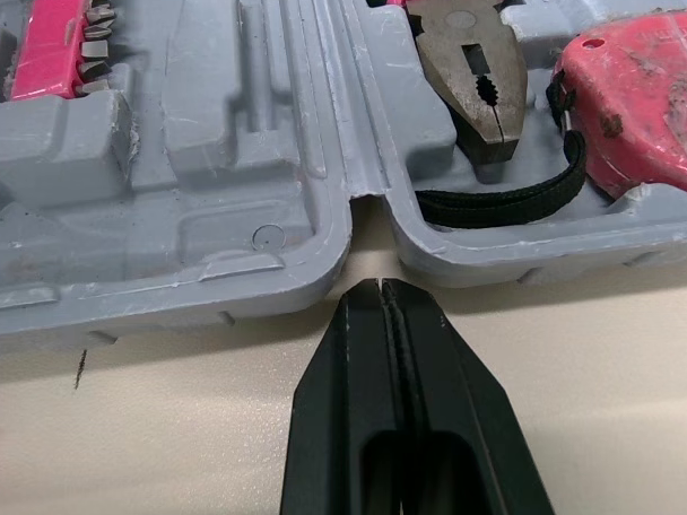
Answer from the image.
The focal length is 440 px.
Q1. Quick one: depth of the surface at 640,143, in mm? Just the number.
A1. 92

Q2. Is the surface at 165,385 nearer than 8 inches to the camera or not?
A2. Yes.

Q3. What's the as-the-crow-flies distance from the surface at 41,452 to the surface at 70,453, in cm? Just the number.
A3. 0.6

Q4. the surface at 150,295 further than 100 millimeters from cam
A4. No.

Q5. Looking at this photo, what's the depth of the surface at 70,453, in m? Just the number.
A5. 0.091

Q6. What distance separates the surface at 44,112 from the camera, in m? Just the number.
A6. 0.104

